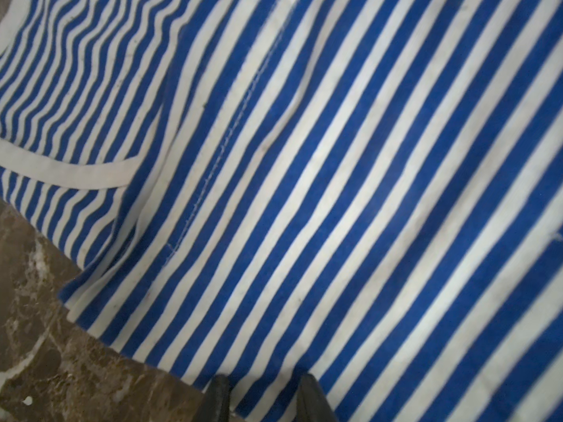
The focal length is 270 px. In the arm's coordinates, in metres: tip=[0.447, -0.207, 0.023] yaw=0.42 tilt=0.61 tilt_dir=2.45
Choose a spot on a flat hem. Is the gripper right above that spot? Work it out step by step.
Flat hem: at (256, 403)
Where the gripper would land: (267, 380)
Error right in the picture ≈ -0.004 m
Error up in the picture ≈ -0.009 m
Picture right, in the arm's axes = (cos(yaw), sin(yaw)) = (cos(0.42), sin(0.42)) = (0.913, 0.408)
Picture up, in the arm's axes = (-sin(yaw), cos(yaw)) = (-0.408, 0.913)
Move = error right · picture right + error up · picture up = -0.004 · (0.913, 0.408) + (-0.009) · (-0.408, 0.913) = (0.000, -0.010) m
Target = tip + move = (0.447, -0.207) + (0.000, -0.010) = (0.447, -0.217) m
Distance to move = √(0.000² + (-0.010)²) = 0.010 m
Lined up (within 0.02 m)? 0.010 < 0.02, so yes
